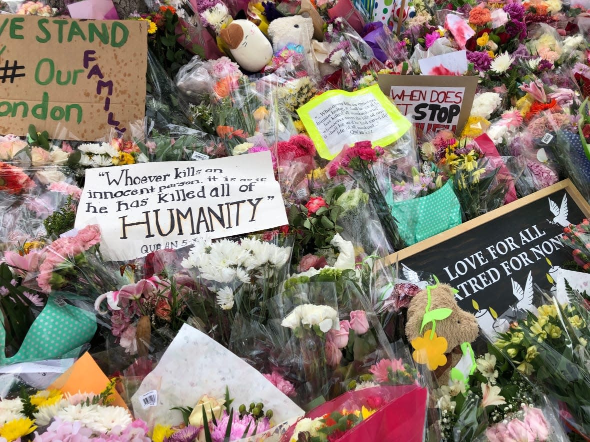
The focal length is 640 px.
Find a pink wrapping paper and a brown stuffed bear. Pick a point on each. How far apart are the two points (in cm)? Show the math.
Pink wrapping paper: at (497, 163), depth ≈ 185.5 cm
Brown stuffed bear: at (443, 327), depth ≈ 134.2 cm
Gap across the image ≈ 47.9 cm
Depth gap = 185.5 − 134.2 = 51.3 cm
Straight-line distance = √(gap across the image² + depth gap²) = √(47.9² + 51.3²) = 70.2 cm
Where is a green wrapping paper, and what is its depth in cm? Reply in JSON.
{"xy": [426, 214], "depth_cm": 165.0}
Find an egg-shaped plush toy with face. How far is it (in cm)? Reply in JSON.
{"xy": [247, 45], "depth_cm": 221.8}
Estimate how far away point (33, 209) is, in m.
1.633
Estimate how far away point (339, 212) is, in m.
1.550
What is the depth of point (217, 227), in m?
1.541
